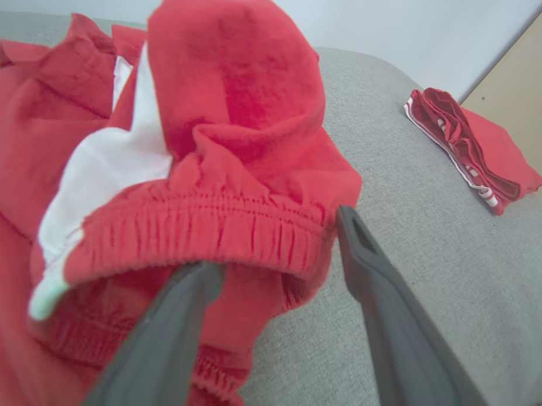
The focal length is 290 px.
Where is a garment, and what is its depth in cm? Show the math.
Position in the image: (485, 156)
Opposite edges: (426, 89), (522, 197)
Size in the image = sqrt((522 - 426)^2 + (197 - 89)^2) = 144 px
Physical size ≈ 16.1 cm
Depth = focal length * physical size / size in the image = 290 * 16.1 / 144 = 32.4 cm
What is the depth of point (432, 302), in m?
0.20
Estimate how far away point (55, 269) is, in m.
0.08
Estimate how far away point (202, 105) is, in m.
0.10
